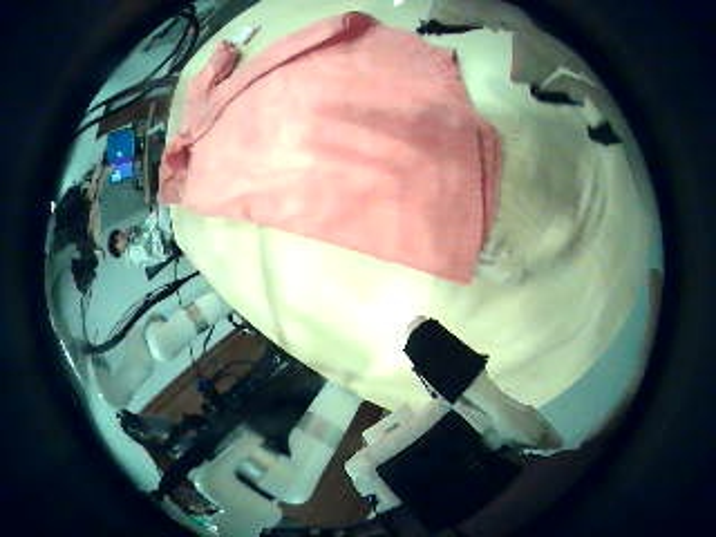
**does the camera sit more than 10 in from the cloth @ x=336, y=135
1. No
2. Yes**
1

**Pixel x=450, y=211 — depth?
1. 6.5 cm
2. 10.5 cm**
2

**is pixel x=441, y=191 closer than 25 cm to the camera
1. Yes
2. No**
1

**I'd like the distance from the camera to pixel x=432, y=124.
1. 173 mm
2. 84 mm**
2

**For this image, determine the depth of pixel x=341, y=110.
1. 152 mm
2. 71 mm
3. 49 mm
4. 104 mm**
4

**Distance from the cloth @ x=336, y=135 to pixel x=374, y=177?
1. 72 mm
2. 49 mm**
2

